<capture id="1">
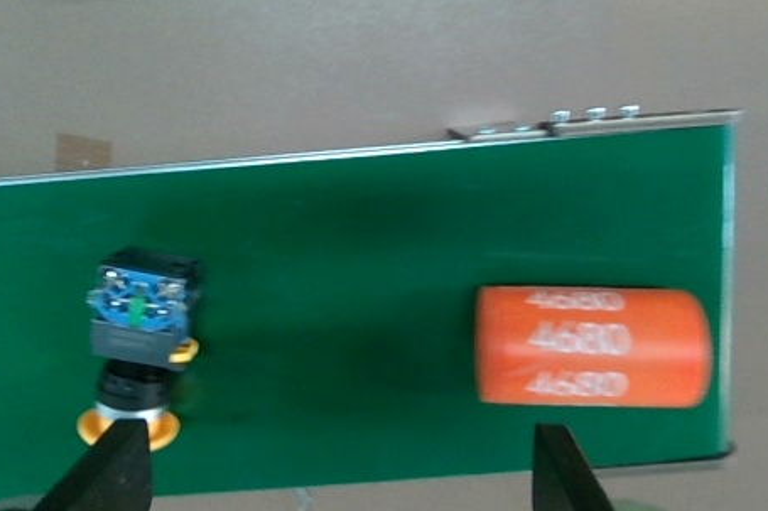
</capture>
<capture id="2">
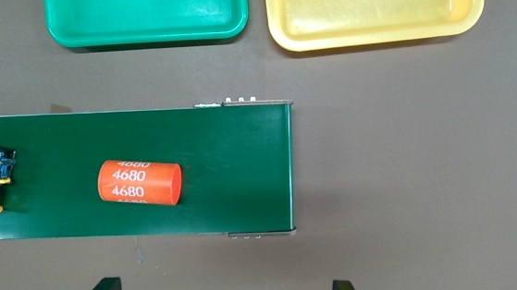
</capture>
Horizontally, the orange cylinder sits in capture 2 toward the left.
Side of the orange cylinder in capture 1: right.
